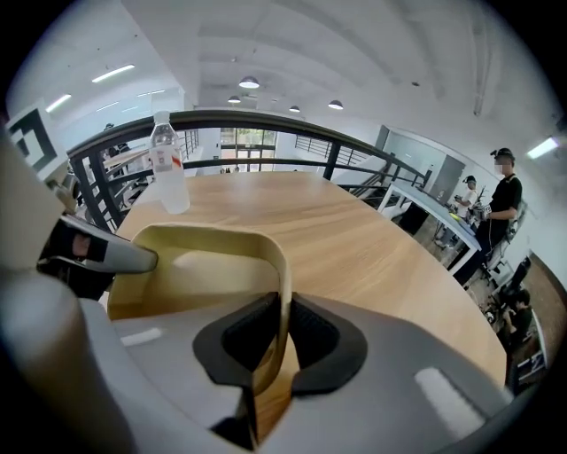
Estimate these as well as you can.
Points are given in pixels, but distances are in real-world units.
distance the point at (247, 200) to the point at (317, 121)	6.84m.
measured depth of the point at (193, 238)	0.13m.
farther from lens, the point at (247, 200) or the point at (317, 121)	The point at (317, 121).
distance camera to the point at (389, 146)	3.75m.
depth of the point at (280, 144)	6.00m.
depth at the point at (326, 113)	4.52m.
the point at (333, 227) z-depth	0.32m.
